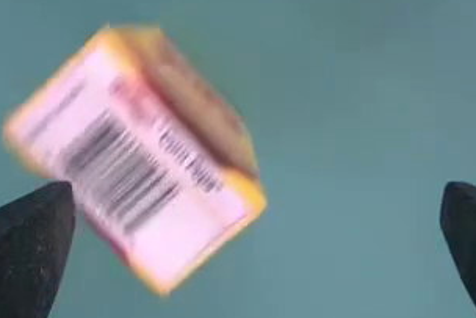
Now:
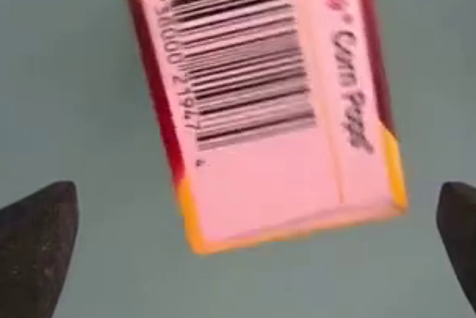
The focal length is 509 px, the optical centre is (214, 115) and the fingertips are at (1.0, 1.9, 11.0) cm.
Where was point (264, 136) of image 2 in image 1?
[157, 211]
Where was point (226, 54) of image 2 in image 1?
[111, 178]
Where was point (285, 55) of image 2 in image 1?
[141, 163]
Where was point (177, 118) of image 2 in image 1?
[108, 223]
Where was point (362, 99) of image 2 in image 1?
[198, 162]
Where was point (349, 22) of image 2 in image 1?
[164, 127]
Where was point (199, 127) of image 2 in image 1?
[122, 222]
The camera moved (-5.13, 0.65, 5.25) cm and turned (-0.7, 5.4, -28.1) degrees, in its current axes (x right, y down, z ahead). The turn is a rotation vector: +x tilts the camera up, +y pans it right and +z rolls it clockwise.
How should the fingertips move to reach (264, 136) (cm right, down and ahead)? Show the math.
Same point in image 1: (157, 211)
Lens distortion: small
With the camera's turn undone = (157, 211) rotated by (0.7, -5.4, 28.1) degrees = (72, 156)
Parallax in x = 72 - 264 = -192 px
Pixels from centre = 72 - 214 = -142 px
Depth = (focal length * move right - pixels from centre * move ahead) / parallax = (509 * (-5.13) - (-142) * 5.25) / (-192) = (-2611.17 - (-745.5)) / (-192) = -1865.67 / (-192) = 9.7 cm
Right of the camera = (x - centre x) * depth / focal length = (264 - 214) * 9.7 / 509 = 1.0 cm
Down from the camera = (y - centre y) * depth / focal length = (136 - 115) * 9.7 / 509 = 0.4 cm
From the fingertips = (right, down, depth) - fingertips = (1.0, 0.4, 9.7) - (1.0, 1.9, 11.0) = (0.0, -1.5, -1.3) cm
Would the fingertips close on that exact spot? no
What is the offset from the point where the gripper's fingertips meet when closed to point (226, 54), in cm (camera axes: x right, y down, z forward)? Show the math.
Same point in image 1: (111, 178)
Lens distortion: small
With the camera's turn undone = (111, 178) rotated by (0.7, -5.4, 28.1) degrees = (45, 104)
Parallax in x = 45 - 226 = -181 px
Pixels from centre = 45 - 214 = -169 px
Depth = (focal length * move right - pixels from centre * move ahead) / parallax = (509 * (-5.13) - (-169) * 5.25) / (-181) = (-2611.17 - (-887.25)) / (-181) = -1723.92 / (-181) = 9.5 cm
Right of the camera = (x - centre x) * depth / focal length = (226 - 214) * 9.5 / 509 = 0.2 cm
Down from the camera = (y - centre y) * depth / focal length = (54 - 115) * 9.5 / 509 = -1.1 cm
From the fingertips = (right, down, depth) - fingertips = (0.2, -1.1, 9.5) - (1.0, 1.9, 11.0) = (-0.8, -3.0, -1.5) cm
Would the fingertips close on that exact spot? no
